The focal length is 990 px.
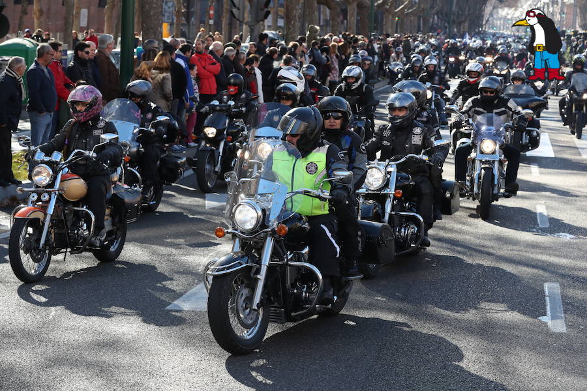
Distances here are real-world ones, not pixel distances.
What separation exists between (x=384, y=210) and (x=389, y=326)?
2068mm

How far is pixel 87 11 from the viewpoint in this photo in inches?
2068

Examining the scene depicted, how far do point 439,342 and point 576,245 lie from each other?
13.6 feet

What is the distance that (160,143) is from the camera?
37.5 ft

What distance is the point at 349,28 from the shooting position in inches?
2376

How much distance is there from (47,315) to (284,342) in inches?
68.7

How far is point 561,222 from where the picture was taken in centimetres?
1146

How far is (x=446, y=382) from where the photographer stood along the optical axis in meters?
5.66

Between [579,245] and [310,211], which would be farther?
[579,245]

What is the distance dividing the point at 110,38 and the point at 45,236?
792cm

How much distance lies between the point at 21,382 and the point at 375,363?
6.80 ft

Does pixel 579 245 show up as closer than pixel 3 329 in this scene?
No

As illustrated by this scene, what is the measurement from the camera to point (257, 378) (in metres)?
5.63

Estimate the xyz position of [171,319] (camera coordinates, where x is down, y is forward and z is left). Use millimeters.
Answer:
(869, 6895, 851)

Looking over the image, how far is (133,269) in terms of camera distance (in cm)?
845

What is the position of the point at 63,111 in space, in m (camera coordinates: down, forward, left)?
(-1.22, 14.19, 3.31)

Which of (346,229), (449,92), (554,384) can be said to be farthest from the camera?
(449,92)

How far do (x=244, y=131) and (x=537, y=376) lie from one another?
7585 millimetres

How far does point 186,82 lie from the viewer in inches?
633

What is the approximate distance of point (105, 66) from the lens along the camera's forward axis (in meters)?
14.9

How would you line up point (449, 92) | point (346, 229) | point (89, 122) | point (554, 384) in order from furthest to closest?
point (449, 92) → point (89, 122) → point (346, 229) → point (554, 384)

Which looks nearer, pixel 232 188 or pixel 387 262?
pixel 232 188

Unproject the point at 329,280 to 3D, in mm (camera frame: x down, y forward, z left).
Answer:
(560, 6488, -234)
